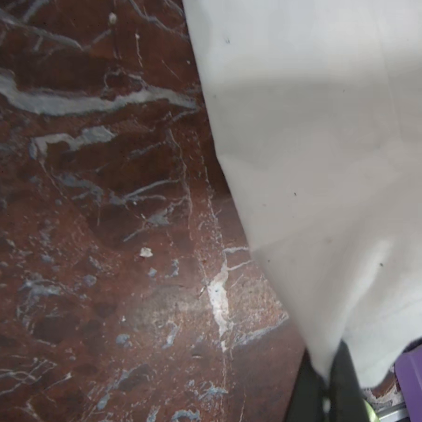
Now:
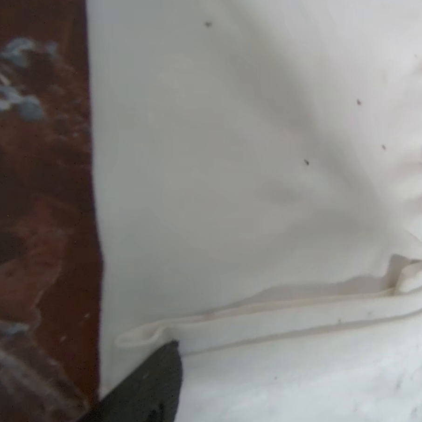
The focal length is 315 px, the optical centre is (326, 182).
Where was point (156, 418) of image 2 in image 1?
on the gripper
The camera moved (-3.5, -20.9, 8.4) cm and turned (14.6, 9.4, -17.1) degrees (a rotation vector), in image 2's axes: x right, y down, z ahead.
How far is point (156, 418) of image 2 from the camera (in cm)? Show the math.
In image 1: it moves with the camera, so can't triangulate
Depth ≈ 8.3 cm
